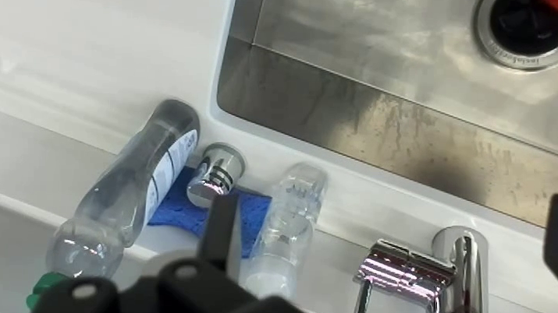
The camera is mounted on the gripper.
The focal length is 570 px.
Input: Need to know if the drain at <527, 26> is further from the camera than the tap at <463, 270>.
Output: Yes.
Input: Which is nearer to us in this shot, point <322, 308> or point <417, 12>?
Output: Point <322, 308>.
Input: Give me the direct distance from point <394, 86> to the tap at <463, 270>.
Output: 9.9in.
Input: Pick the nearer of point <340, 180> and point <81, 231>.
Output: Point <81, 231>.
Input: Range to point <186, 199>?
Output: 21.6in.
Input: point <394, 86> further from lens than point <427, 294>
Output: Yes.
